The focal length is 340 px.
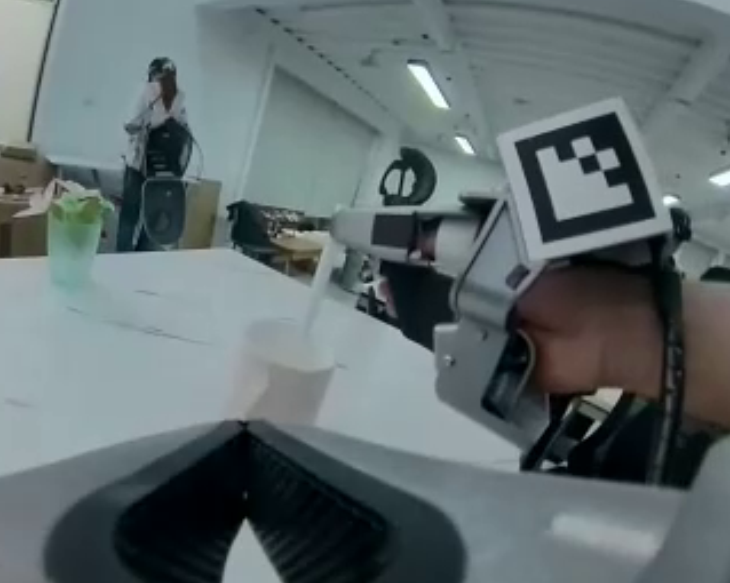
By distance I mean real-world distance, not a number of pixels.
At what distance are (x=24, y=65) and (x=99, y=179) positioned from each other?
119.5 centimetres

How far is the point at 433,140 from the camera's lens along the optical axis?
16.412 feet

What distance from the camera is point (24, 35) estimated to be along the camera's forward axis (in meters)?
1.270

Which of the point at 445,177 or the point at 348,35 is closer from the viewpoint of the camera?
the point at 348,35

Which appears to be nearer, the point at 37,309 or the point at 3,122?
the point at 37,309

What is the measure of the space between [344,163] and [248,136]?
6.348 ft

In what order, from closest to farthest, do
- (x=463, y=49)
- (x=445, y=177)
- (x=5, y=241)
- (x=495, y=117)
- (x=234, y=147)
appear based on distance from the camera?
(x=5, y=241) < (x=463, y=49) < (x=234, y=147) < (x=495, y=117) < (x=445, y=177)

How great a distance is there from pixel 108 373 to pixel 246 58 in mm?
3733

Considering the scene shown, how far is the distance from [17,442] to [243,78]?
149.19 inches

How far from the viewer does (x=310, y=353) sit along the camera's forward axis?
28.7 centimetres

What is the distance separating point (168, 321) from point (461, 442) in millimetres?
390

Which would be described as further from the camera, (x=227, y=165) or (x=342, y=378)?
(x=227, y=165)

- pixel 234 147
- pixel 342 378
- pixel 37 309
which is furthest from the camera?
pixel 234 147

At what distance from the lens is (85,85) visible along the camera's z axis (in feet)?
5.769

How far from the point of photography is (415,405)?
1.506ft

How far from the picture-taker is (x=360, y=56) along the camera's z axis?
137.97 inches

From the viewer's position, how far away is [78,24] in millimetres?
1487

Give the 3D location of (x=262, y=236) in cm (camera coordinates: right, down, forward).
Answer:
(-105.3, -57.1, 348.6)

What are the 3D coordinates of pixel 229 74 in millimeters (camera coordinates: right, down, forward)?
(-1209, -2184, 2844)

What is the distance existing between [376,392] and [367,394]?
1.7 cm

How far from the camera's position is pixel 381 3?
2.297m

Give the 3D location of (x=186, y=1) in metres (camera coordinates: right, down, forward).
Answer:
(-1.356, -2.579, 2.109)

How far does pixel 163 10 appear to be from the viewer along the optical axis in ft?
6.519
